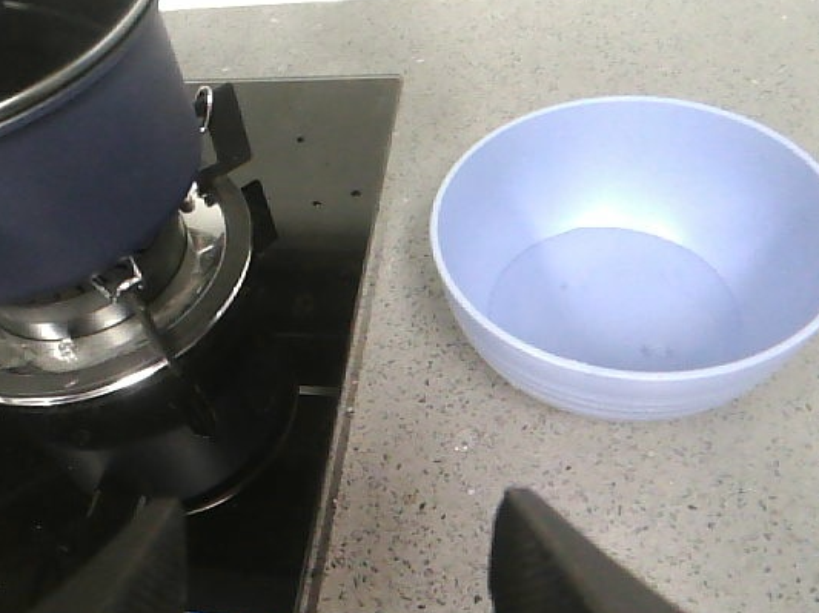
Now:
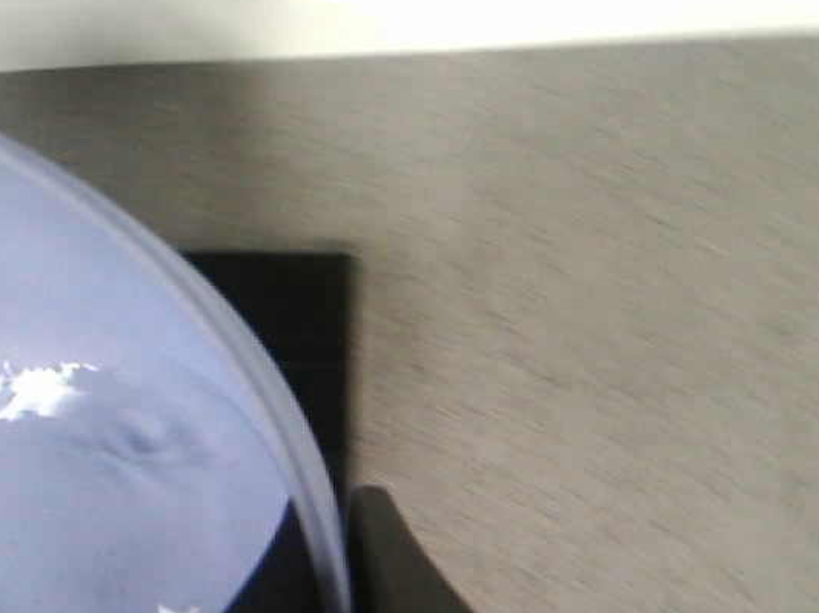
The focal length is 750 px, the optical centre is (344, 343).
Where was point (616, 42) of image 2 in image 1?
out of view
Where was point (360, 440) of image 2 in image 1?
[375, 173]
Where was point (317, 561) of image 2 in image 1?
on the gripper
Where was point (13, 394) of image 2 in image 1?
out of view
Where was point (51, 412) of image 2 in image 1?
out of view
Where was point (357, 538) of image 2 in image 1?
on the gripper
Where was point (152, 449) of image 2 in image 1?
out of view
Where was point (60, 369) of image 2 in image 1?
out of view
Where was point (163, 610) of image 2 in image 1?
out of view
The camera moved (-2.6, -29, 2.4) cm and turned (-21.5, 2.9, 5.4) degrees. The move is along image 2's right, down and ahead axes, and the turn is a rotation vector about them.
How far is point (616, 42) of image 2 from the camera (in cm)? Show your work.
Match in image 1: out of view, so can't triangulate
Depth by eye ≈ 37.9 cm
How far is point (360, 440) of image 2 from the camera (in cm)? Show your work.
Match in image 1: (375, 173)
Lens distortion: small
Corrected for the turn = (375, 173) rotated by (21.5, -2.9, -5.4) degrees = (305, -168)
Disparity in y = -168 - 440 = -608 px
Pixels from centre = -168 - 343 = -511 px
Depth = (focal length × move down - pixels from centre × move ahead) / disparity = (750 × (-29) - (-511) × 2.4) / (-608) = (-21750 - (-1226.4)) / (-608) = -20523.6 / (-608) = 33.8 cm
